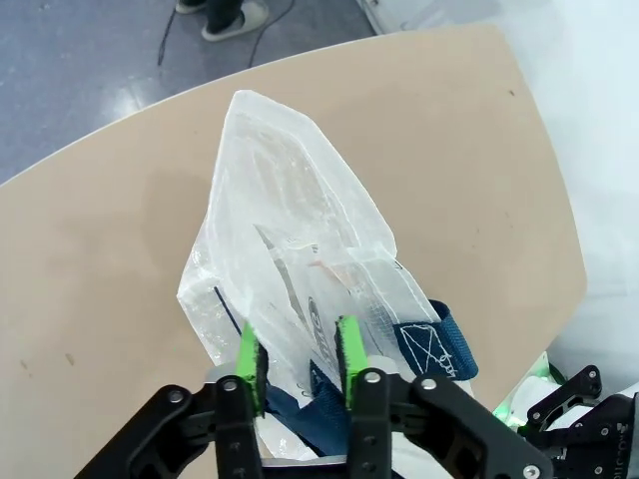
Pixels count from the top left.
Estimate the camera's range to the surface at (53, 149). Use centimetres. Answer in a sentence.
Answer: The estimated depth of the surface at (53, 149) from the camera is 96.1 centimeters.
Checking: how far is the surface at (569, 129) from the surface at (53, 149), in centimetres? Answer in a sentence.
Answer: Between the surface at (569, 129) and the surface at (53, 149), the distance is 177.9 centimeters.
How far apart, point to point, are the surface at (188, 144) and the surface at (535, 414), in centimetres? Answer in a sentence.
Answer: In the real scene, the surface at (188, 144) and the surface at (535, 414) are separated by 38.3 centimeters, point to point.
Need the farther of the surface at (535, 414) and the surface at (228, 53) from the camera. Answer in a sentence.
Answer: Given the surface at (535, 414) and the surface at (228, 53), the farther one from the lens is the surface at (228, 53).
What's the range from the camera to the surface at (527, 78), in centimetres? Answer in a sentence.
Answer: The distance from the camera to the surface at (527, 78) is 105.6 centimeters.
